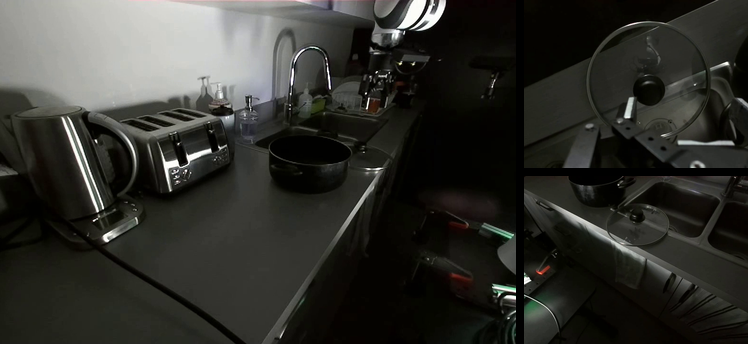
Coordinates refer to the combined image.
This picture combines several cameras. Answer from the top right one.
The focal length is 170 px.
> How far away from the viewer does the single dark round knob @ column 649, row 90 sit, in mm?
290mm
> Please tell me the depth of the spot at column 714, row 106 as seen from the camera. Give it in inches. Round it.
14in
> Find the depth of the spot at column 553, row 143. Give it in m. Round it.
0.42m
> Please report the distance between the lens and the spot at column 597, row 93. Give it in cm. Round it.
38cm
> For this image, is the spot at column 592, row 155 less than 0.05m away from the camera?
no
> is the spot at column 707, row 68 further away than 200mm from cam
yes
